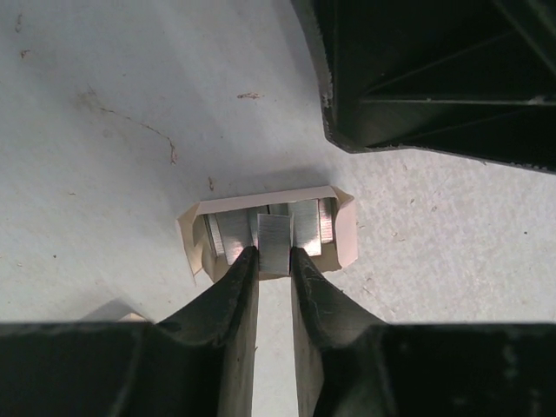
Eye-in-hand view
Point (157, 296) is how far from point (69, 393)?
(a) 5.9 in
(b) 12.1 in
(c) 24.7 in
(a)

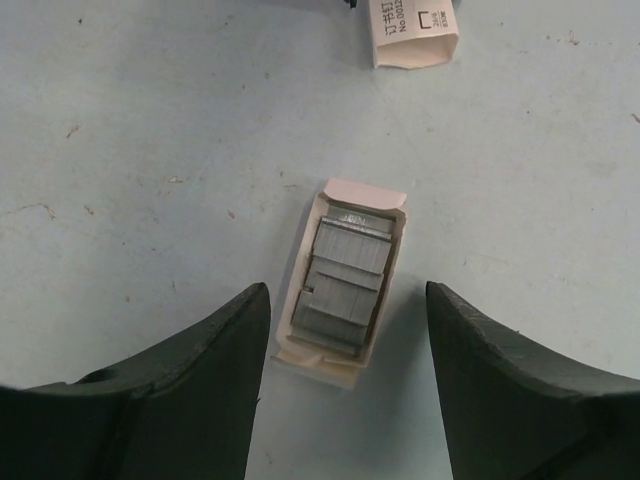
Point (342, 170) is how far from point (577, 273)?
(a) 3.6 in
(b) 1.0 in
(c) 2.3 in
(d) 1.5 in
(a)

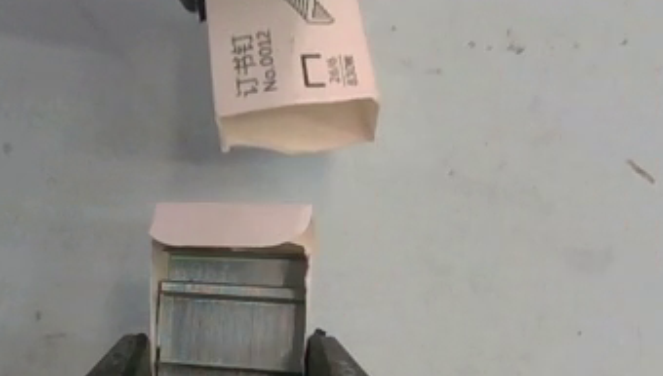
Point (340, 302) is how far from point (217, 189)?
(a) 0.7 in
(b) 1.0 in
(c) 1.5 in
(c)

